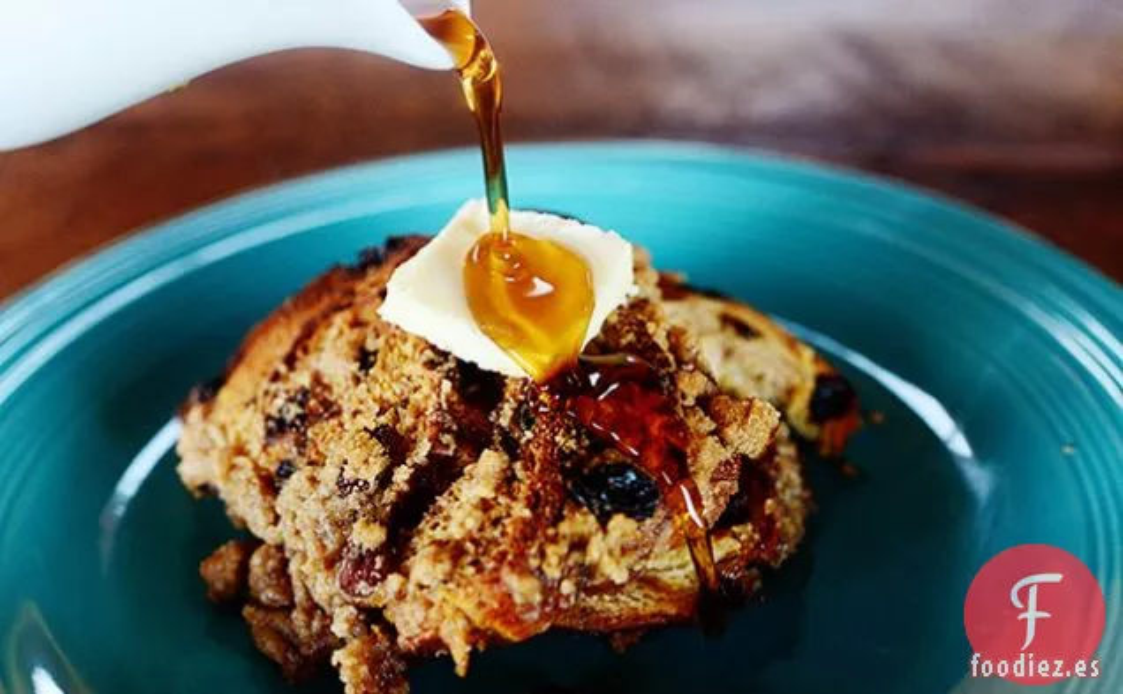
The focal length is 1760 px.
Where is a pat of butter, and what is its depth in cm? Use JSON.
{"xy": [444, 281], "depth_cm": 28.6}
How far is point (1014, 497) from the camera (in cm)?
30.4
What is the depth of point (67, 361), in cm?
33.2
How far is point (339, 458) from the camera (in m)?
0.285
